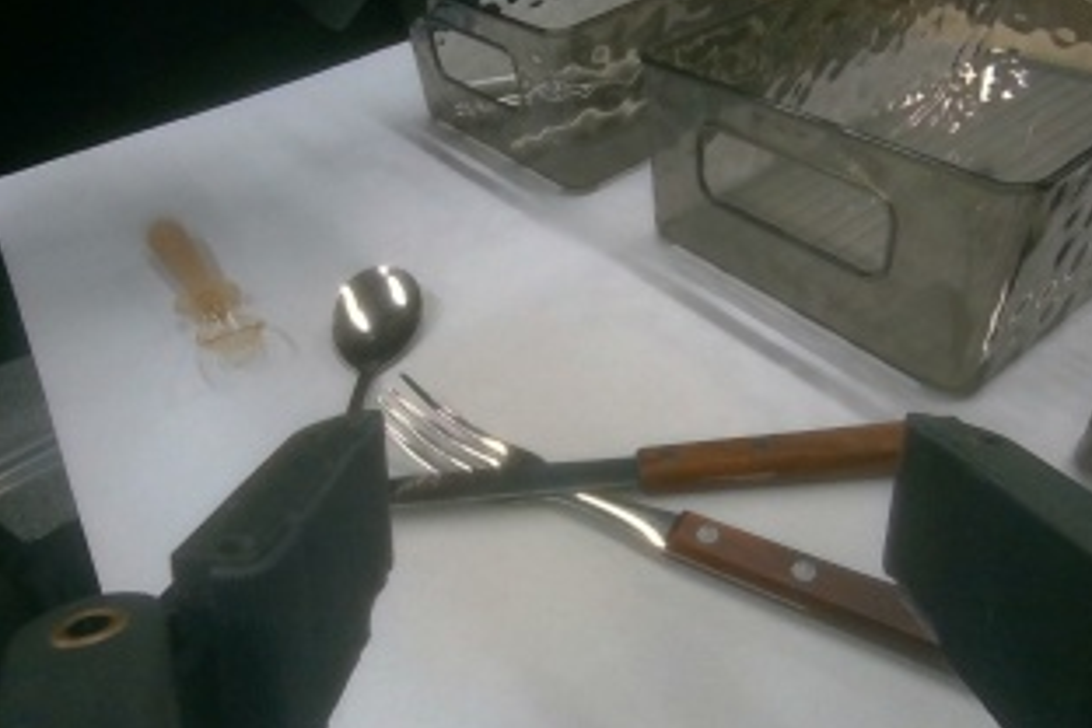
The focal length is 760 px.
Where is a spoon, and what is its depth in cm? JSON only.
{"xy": [376, 309], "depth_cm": 30.0}
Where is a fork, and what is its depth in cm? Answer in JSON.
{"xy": [813, 586], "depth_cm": 19.2}
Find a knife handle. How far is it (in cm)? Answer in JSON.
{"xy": [852, 449], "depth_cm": 22.1}
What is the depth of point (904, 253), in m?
0.226
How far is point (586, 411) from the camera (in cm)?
26.1
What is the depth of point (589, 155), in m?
0.355
